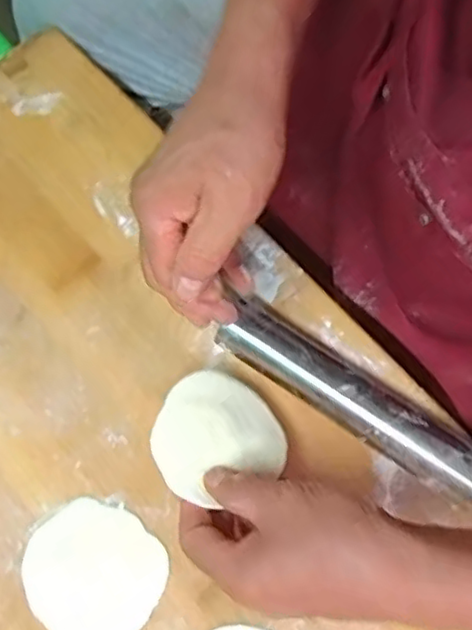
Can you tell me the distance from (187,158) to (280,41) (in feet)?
0.254

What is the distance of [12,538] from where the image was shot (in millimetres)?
424

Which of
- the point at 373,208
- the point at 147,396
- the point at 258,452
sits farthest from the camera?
the point at 373,208

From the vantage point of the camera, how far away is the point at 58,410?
1.480 feet

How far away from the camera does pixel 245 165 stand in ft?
1.095

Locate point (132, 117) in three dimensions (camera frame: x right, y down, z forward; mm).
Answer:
(-80, -153, 513)

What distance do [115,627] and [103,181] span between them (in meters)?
0.319

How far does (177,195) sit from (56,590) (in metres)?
0.265

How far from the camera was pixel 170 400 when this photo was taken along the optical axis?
41.7 cm

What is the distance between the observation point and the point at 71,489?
436 mm

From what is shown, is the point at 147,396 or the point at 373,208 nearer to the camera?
the point at 147,396

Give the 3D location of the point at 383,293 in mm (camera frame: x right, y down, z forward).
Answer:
(129, -19, 575)

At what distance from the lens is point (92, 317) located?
0.473 m

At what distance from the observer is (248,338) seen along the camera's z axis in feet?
1.433

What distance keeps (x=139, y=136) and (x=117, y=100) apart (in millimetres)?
36

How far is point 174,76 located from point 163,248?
10.79 inches

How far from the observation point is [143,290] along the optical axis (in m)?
0.479

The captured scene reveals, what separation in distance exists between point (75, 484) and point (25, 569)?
62 millimetres

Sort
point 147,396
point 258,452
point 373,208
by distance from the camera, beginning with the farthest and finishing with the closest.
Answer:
point 373,208, point 147,396, point 258,452

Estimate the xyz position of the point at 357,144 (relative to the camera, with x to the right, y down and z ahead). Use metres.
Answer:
(0.091, -0.128, 0.499)

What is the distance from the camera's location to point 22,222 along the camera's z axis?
1.619 ft

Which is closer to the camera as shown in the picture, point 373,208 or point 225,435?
point 225,435
